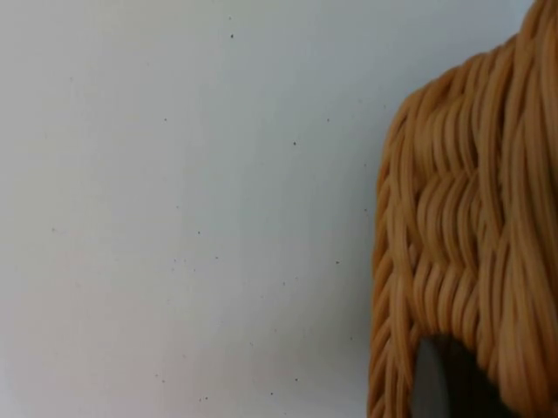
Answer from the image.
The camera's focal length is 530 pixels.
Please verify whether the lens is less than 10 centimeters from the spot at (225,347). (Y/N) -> N
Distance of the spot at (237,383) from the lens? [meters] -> About 0.209 meters from the camera.
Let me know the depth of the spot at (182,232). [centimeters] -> Somewhere near 19.4 centimeters.
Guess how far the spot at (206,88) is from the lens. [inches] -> Estimated at 7.9 inches.
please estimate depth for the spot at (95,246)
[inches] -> It's about 6.9 inches away.
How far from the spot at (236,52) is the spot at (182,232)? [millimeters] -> Just about 73 millimeters.
